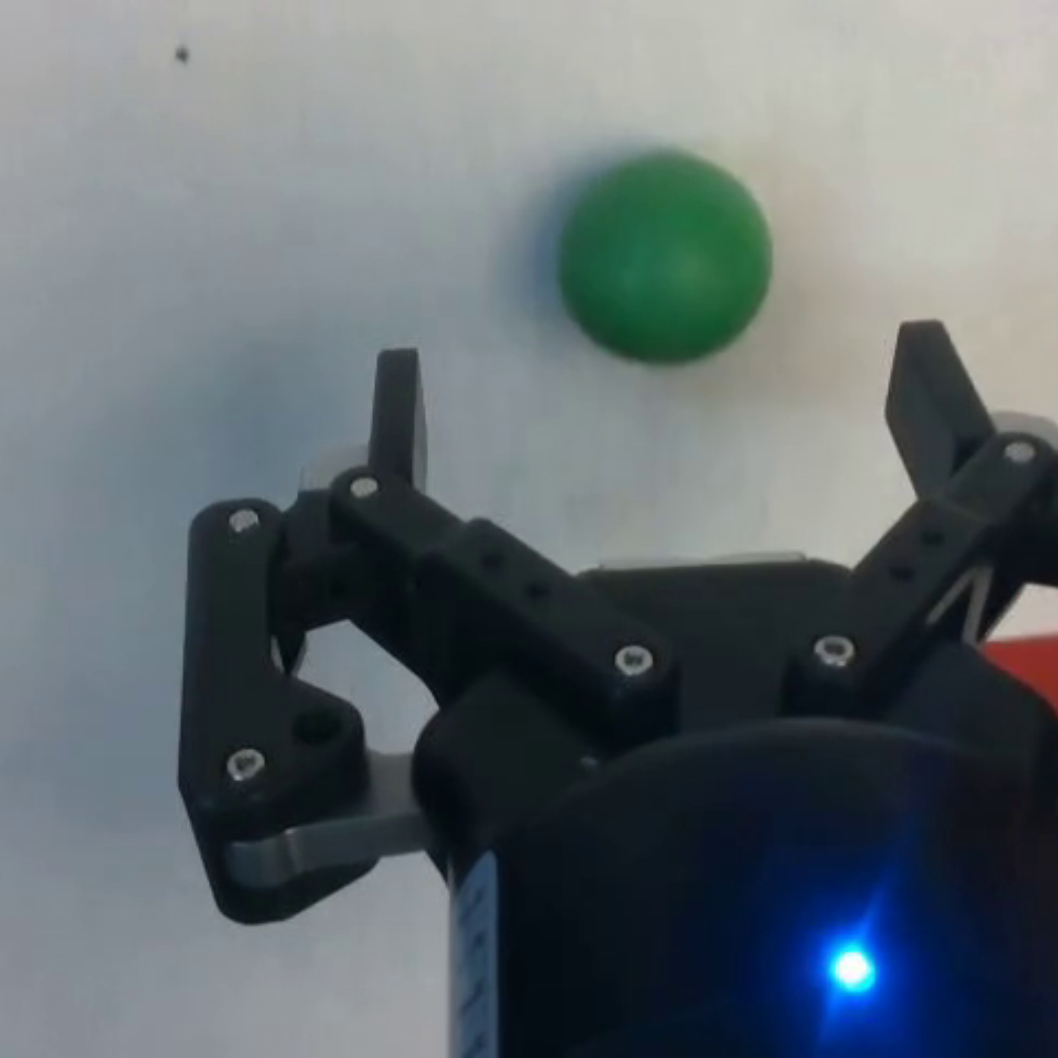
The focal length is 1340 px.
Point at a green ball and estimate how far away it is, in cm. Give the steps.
Position in the image: (664, 243)
Endpoints: (560, 257), (770, 257)
Apparent size = 770 - 560 = 210 px
Actual size ≈ 4.2 cm
Depth = focal length × actual size / apparent size = 1340 × 4.2 / 210 = 26.8 cm
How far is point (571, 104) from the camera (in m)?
0.282
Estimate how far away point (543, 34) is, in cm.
27.4
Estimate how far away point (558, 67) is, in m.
0.278
